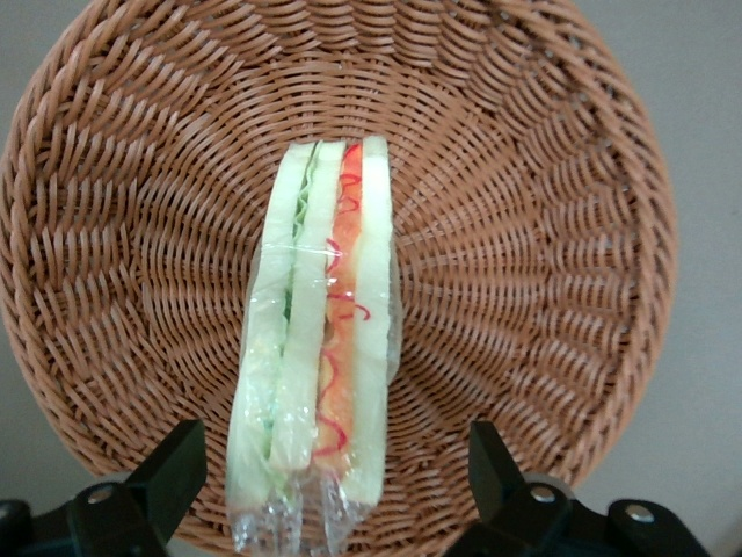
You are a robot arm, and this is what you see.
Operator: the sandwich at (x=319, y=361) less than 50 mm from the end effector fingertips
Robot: Yes
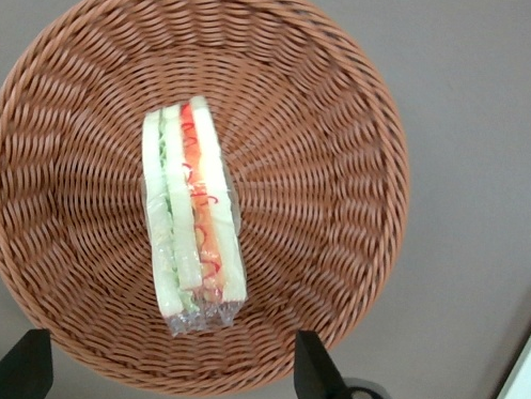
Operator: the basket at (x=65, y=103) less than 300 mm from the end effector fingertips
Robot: Yes
